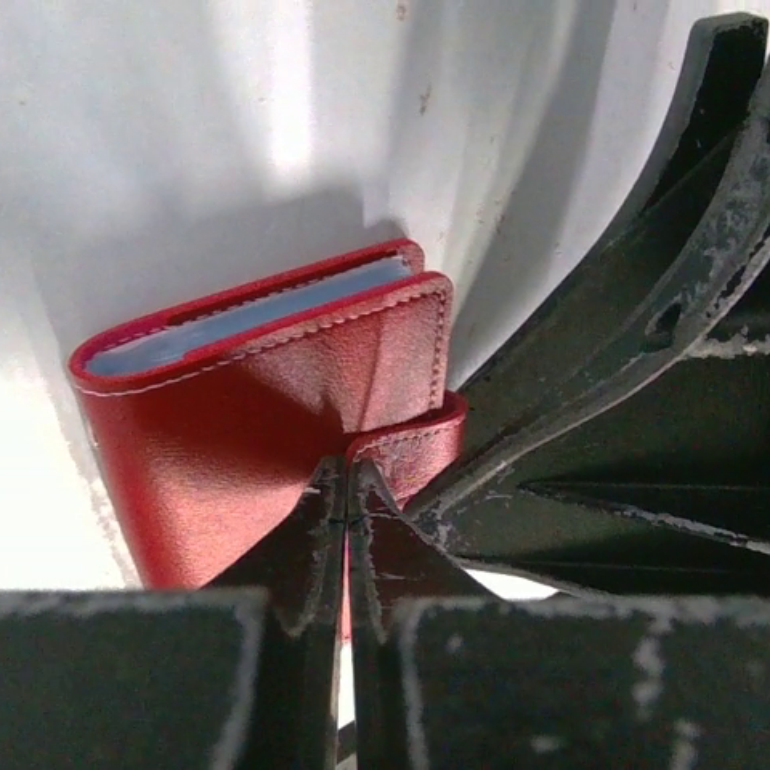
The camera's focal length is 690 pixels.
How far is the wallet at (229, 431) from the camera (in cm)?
14.4
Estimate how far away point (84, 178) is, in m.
0.110
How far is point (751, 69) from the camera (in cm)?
13.4
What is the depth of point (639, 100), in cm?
17.2
